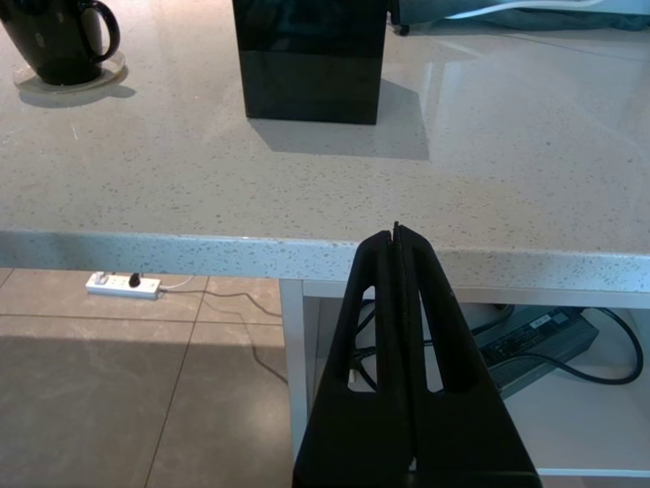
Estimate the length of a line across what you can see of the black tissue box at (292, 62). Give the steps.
Physical size ≈ 12.8 cm
Endpoints: (239, 62), (382, 62)
Size in pixels = 382 - 239 = 143 px
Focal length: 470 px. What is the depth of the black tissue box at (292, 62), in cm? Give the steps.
Depth = focal length × physical size / size in pixels = 470 × 12.8 / 143 = 42.1 cm
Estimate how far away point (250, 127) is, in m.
0.440
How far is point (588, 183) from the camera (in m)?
0.409
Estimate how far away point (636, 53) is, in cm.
65.4
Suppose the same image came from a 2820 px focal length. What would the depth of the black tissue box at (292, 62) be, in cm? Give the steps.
Depth = focal length × physical size / size in pixels = 2820 × 12.8 / 143 = 252.4 cm
